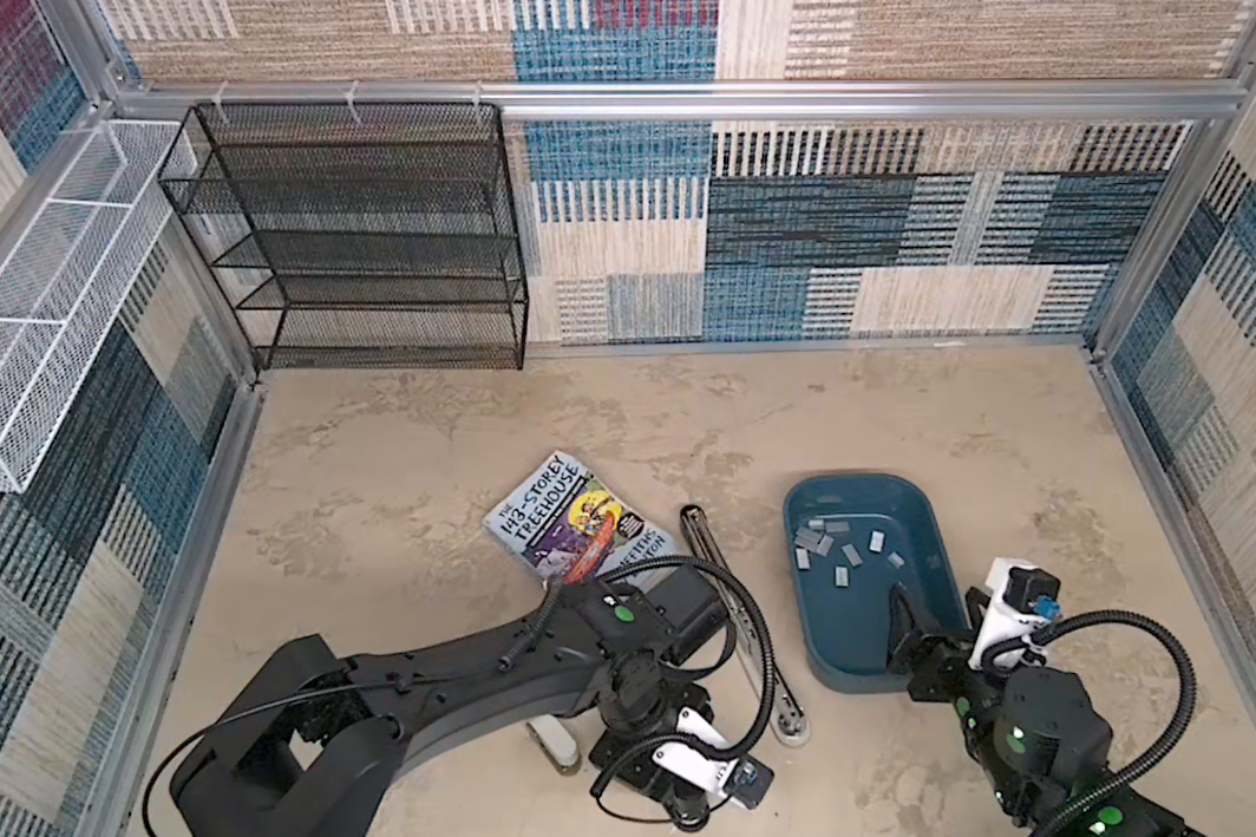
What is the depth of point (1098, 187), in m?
1.086
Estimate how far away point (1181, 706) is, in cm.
61.2
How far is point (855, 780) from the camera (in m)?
0.865
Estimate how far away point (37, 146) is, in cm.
86.1
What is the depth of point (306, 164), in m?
1.045
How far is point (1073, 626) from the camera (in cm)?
67.3
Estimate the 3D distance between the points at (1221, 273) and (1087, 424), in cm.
23.0
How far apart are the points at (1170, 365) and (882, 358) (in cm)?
35.2
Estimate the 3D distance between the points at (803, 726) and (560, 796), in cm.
24.7
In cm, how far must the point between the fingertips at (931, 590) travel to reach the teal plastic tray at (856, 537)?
20.8
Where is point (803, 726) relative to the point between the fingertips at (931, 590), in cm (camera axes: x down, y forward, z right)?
14.6, 6.4, -10.7
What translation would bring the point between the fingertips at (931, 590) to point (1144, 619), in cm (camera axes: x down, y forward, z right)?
-1.1, -18.0, 9.5
